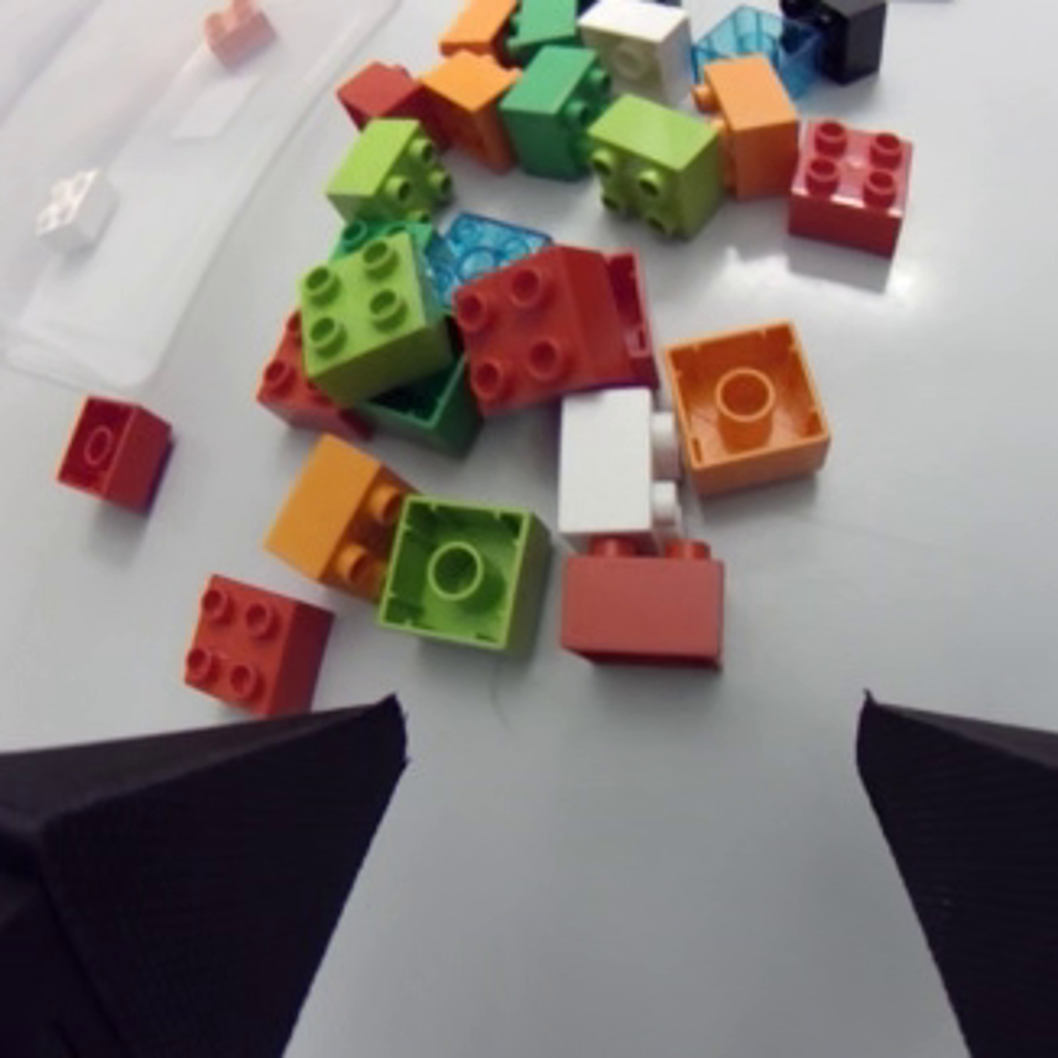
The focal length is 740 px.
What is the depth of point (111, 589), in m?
0.201
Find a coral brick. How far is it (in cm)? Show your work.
Pixel: (644, 608)
Edge pixels: (563, 603), (722, 603)
Apparent size = 722 - 563 = 159 px
True size ~ 3.1 cm
Distance from the camera = focal length * true size / apparent size = 740 * 3.1 / 159 = 14.4 cm
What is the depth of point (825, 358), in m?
0.184
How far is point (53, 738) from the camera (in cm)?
19.1
